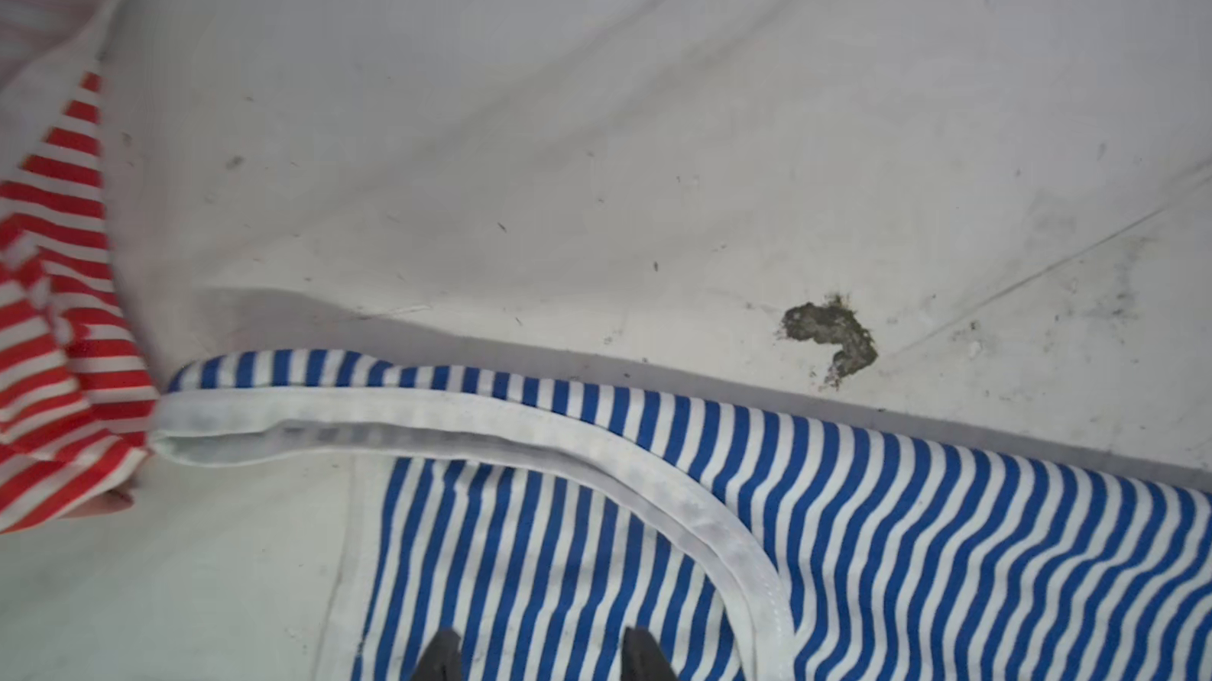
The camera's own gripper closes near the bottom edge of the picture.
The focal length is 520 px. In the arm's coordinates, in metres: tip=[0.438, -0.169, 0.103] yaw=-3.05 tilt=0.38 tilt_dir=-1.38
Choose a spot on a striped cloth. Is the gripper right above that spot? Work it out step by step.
Striped cloth: pixel (1035, 653)
Spot straight below the gripper: (551, 506)
Offset right in the picture ≈ 0.167 m
Offset up in the picture ≈ -0.049 m
Picture right, in the arm's axes = (cos(yaw), sin(yaw)) = (cos(-3.05), sin(-3.05)) = (-0.996, -0.091)
Picture up, in the arm's axes = (-sin(yaw), cos(yaw)) = (0.091, -0.996)
Move = offset right · picture right + offset up · picture up = 0.167 · (-0.996, -0.091) + (-0.049) · (0.091, -0.996) = (-0.171, 0.034) m
New position = tip + move = (0.438, -0.169) + (-0.171, 0.034) = (0.267, -0.135) m
Distance to move = √((-0.171)² + 0.034²) = 0.174 m
Lined up (within 0.02 m)? 0.174 ≥ 0.02, so no
